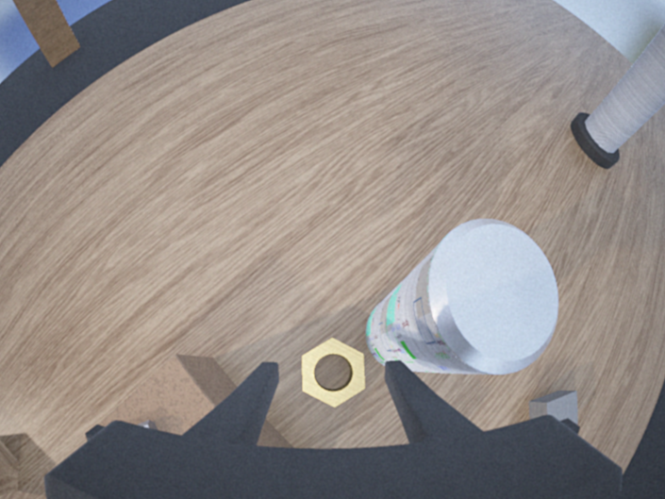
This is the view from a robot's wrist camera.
Input: Give the depth of the can at <470, 305> relative to the camera.
Output: The depth is 82 millimetres.
Input: How much is the distance from the can at <470, 305> to the nut at <338, 394>?
Output: Around 123 millimetres.
Input: Which is closer to where the photo was taken from, the nut at <338, 394> or the surface at <385, 295>?
Output: It looks like the nut at <338, 394> is nearer.
Input: i need the depth for the block at <556, 406>
Output: Roughly 167 millimetres from the viewpoint.
Input: Depth of the surface at <30, 223> from the viewer?
Output: Its depth is about 224 millimetres.
Input: In the actual world, the surface at <519, 170> is how far from the block at <556, 406>?
Output: My estimate is 230 millimetres.
